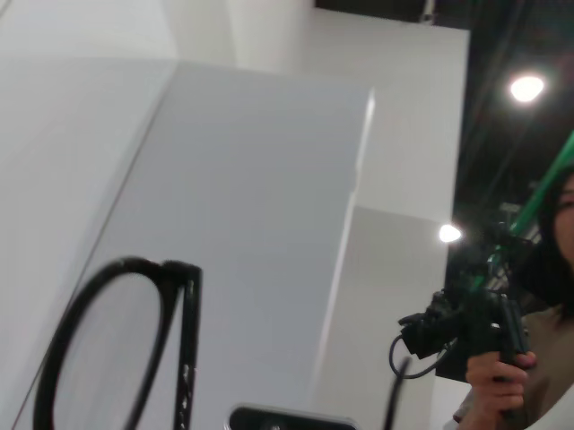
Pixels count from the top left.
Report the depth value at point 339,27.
238.3 cm or so.
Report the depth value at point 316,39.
234.8 cm or so.
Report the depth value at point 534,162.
400.5 cm or so.
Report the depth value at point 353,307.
181.4 cm or so.
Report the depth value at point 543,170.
406.6 cm or so.
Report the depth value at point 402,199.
200.4 cm or so.
